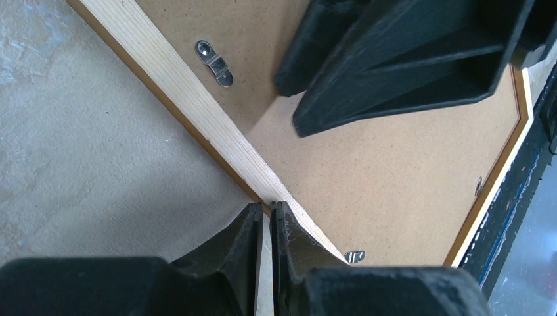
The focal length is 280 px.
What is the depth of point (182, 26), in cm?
12.0
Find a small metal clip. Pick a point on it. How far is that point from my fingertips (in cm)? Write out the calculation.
Where the fingertips would meet: pixel (267, 208), depth ~ 14.8 cm
Small metal clip: pixel (211, 58), depth ~ 12.8 cm
Forward = object depth - fingertip depth = 12.8 - 14.8 = -2.0 cm
Right of the fingertips ~ -2.5 cm
Down from the fingertips ~ -7.1 cm
Distance = sqrt(forward**2 + right**2 + down**2) = sqrt((-2.0)**2 + (-2.5)**2 + (-7.1)**2) = 7.8 cm
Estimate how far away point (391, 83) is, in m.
0.113
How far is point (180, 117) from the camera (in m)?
0.130
